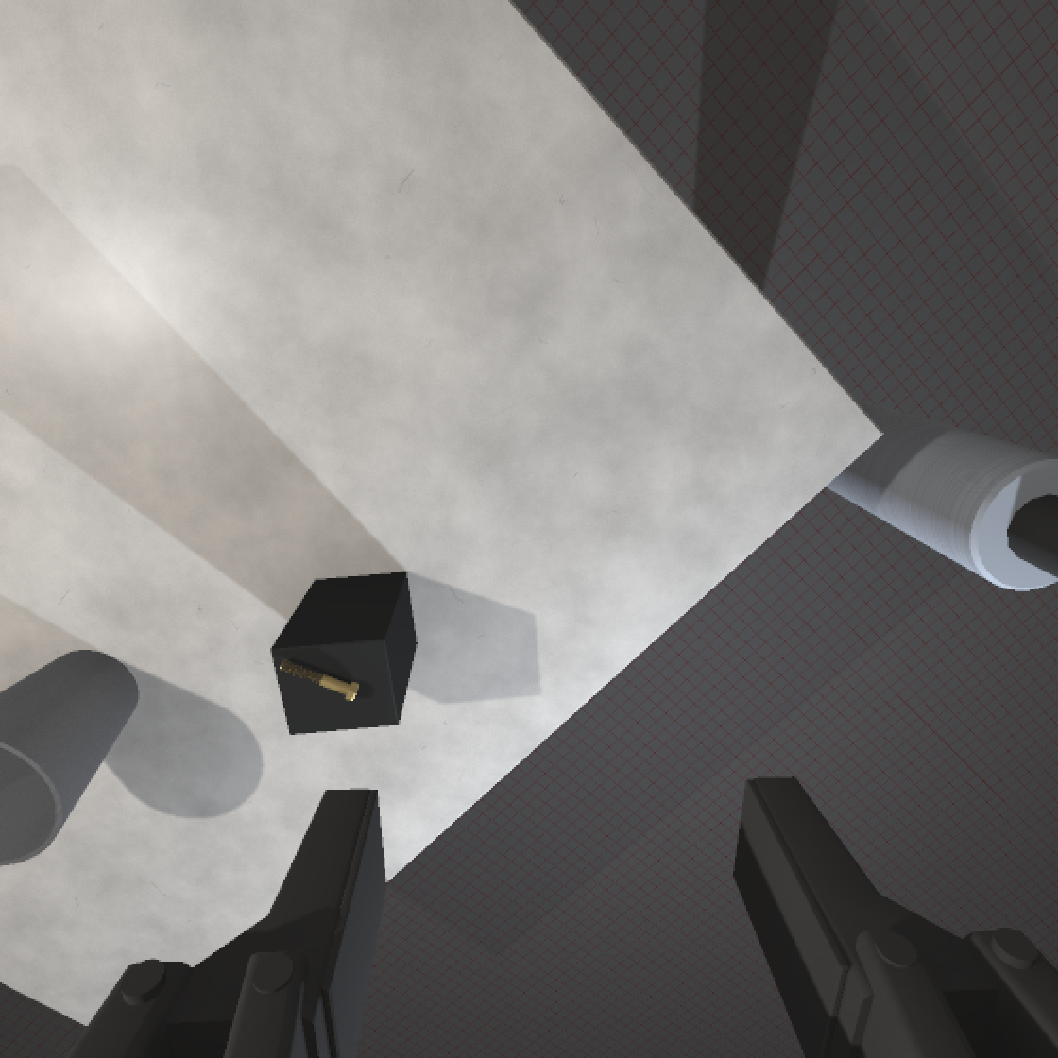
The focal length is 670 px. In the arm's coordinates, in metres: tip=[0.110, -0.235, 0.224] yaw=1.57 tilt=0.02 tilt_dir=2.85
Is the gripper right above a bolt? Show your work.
Bolt: at (324, 681)
Spot straight below the gripper: (514, 447)
Offset right in the image ≈ -0.103 m
Offset up in the image ≈ -0.101 m
Image right, in the arm's axes = (cos(yaw), sin(yaw)) = (cos(1.57), sin(1.57)) = (0.001, 1.000)
Image up, in the arm's axes = (-sin(yaw), cos(yaw)) = (-1.000, 0.001)
Move = offset right · image right + offset up · image up = -0.103 · (0.001, 1.000) + (-0.101) · (-1.000, 0.001) = (0.101, -0.103) m
Target = tip + move = (0.110, -0.235) + (0.101, -0.103) = (0.211, -0.338) m
Distance to move = √(0.101² + (-0.103)²) = 0.144 m
Lined up (within 0.02 m)? 0.144 ≥ 0.02, so no
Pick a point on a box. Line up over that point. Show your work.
Box: at (348, 650)
Spot straight below the gripper: (514, 447)
Offset right in the image ≈ -0.091 m
Offset up in the image ≈ -0.088 m
Image right, in the arm's axes = (cos(yaw), sin(yaw)) = (cos(1.57), sin(1.57)) = (0.001, 1.000)
Image up, in the arm's axes = (-sin(yaw), cos(yaw)) = (-1.000, 0.001)
Move = offset right · image right + offset up · image up = -0.091 · (0.001, 1.000) + (-0.088) · (-1.000, 0.001) = (0.088, -0.091) m
Target = tip + move = (0.110, -0.235) + (0.088, -0.091) = (0.198, -0.326) m
Distance to move = √(0.088² + (-0.091)²) = 0.127 m
Already lined up (within 0.02 m)? 0.127 ≥ 0.02, so no
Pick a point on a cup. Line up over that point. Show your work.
Cup: at (57, 741)
Spot straight below the gripper: (514, 447)
Offset right in the image ≈ -0.255 m
Offset up in the image ≈ -0.143 m
Image right, in the arm's axes = (cos(yaw), sin(yaw)) = (cos(1.57), sin(1.57)) = (0.001, 1.000)
Image up, in the arm's axes = (-sin(yaw), cos(yaw)) = (-1.000, 0.001)
Move = offset right · image right + offset up · image up = -0.255 · (0.001, 1.000) + (-0.143) · (-1.000, 0.001) = (0.143, -0.255) m
Target = tip + move = (0.110, -0.235) + (0.143, -0.255) = (0.253, -0.490) m
Distance to move = √(0.143² + (-0.255)²) = 0.292 m
Already lined up (within 0.02 m)? 0.292 ≥ 0.02, so no
